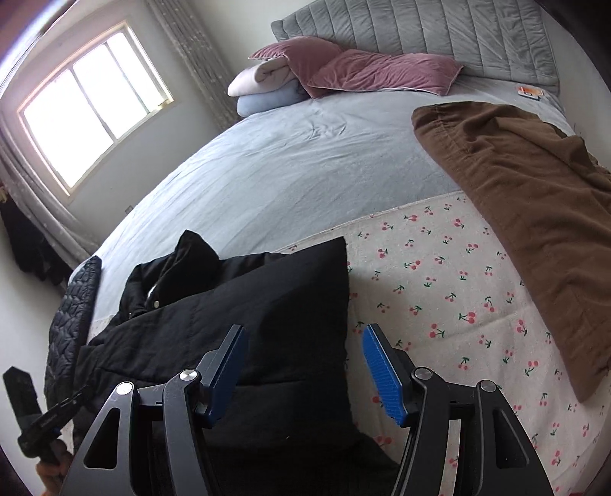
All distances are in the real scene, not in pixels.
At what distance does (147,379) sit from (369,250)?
11.71 inches

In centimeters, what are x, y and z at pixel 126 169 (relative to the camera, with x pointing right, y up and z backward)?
(-157.3, 86.2, -147.4)

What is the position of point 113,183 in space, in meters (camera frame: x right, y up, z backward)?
(-1.686, 0.732, -1.431)

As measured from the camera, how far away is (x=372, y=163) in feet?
1.261

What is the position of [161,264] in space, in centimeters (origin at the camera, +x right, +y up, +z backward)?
(-27.2, 0.6, -38.0)

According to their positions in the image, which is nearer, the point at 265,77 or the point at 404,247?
the point at 404,247

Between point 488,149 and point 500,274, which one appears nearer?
point 500,274

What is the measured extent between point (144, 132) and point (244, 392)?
2289mm

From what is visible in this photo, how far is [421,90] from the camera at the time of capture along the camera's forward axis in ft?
1.925

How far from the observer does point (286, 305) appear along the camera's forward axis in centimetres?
19.8

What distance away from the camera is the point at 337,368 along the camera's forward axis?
0.169 m

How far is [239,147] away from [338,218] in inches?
26.59

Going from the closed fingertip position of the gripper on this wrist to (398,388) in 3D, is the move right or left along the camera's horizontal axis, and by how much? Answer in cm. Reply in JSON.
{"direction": "right", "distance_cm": 3.1}

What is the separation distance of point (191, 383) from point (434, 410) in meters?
0.080

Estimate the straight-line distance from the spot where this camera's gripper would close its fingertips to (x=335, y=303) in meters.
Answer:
0.081

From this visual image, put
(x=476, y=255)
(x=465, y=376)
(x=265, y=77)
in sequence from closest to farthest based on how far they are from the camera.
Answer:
(x=465, y=376)
(x=476, y=255)
(x=265, y=77)

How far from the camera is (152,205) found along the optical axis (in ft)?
2.644

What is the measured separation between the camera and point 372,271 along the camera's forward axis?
0.813ft

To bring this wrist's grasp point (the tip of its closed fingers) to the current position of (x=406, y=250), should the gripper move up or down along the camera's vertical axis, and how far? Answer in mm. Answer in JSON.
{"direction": "up", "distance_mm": 56}

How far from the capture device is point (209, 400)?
2.53 inches

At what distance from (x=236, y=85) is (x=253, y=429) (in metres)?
1.540

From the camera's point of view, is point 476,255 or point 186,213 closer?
point 476,255

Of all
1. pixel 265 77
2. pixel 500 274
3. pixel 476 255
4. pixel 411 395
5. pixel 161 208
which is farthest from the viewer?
pixel 265 77

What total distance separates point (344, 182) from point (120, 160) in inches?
83.50

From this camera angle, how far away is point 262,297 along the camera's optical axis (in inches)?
8.30

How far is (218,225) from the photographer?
44.1 cm

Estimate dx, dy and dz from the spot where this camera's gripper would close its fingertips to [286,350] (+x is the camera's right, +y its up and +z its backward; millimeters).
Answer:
(-17, -28, -47)
